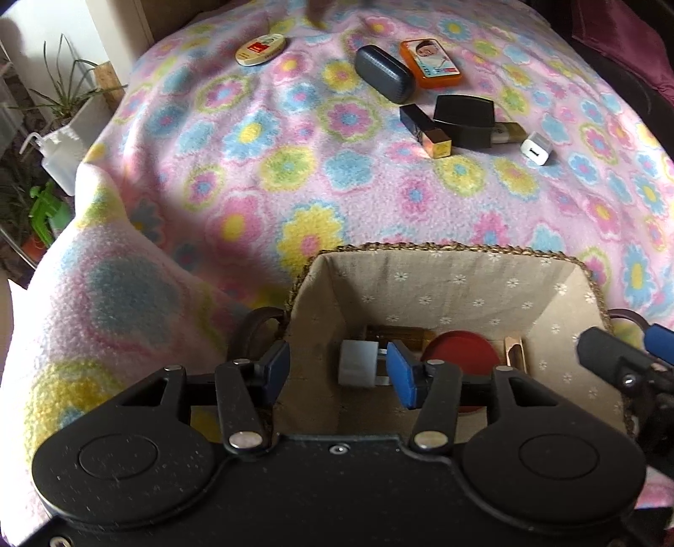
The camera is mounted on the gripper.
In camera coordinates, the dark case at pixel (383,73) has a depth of 30.3 centimetres.
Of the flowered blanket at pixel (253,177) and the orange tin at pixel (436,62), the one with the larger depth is the orange tin.
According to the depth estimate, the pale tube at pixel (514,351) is 24.2 centimetres from the camera.
